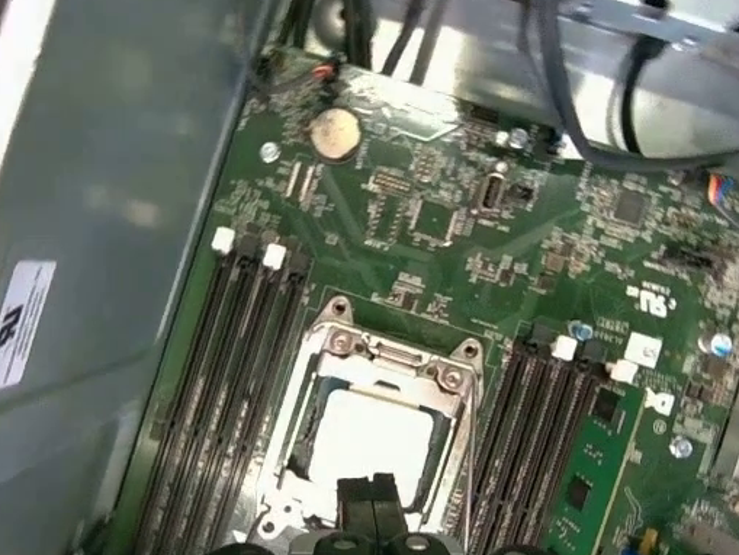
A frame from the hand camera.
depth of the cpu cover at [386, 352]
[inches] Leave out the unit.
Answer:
9.0
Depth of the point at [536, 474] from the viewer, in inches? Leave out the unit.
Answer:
9.2
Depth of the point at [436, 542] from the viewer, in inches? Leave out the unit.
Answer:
4.5
